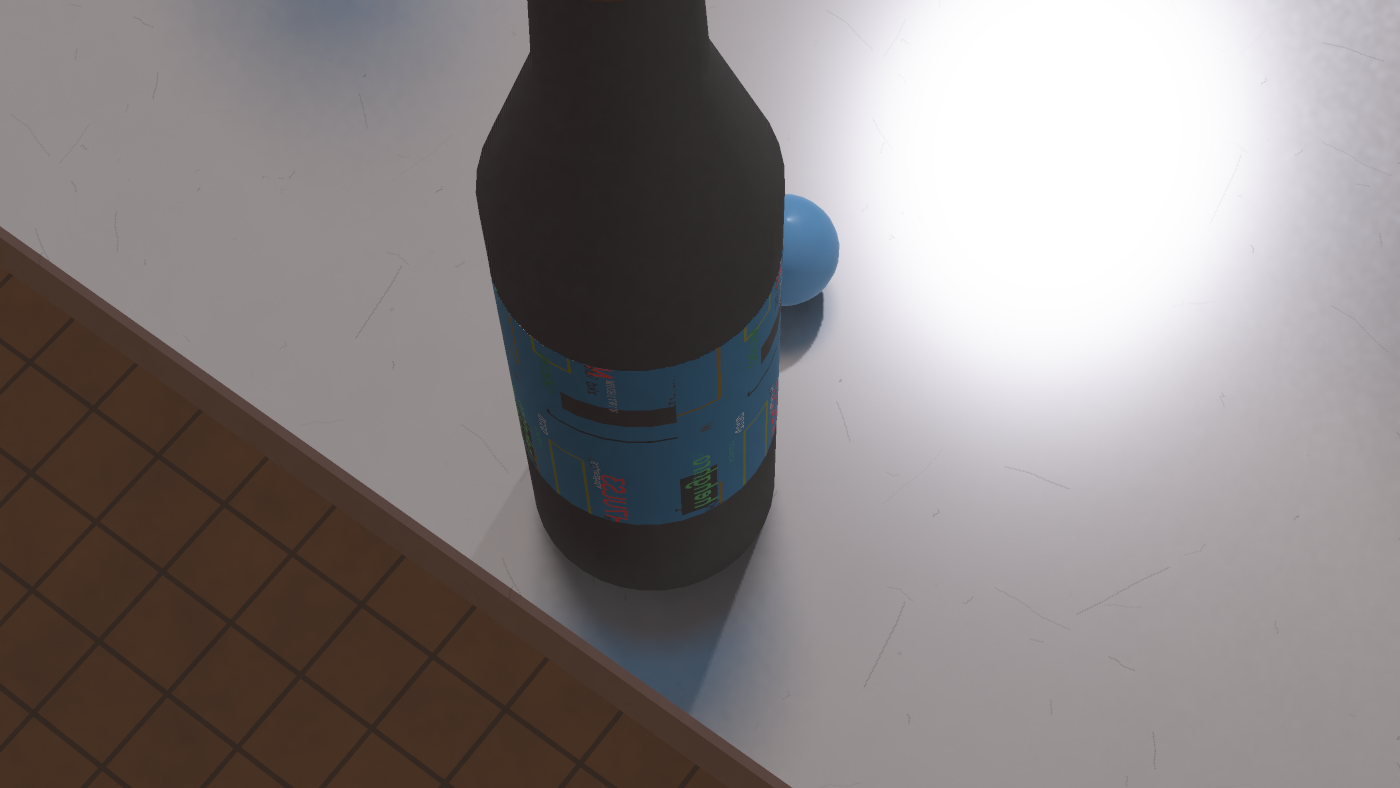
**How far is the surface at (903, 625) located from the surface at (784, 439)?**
5.7 cm

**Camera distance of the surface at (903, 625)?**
53.5 cm

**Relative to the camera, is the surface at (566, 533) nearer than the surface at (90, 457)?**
yes

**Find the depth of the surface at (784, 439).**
55.9 cm

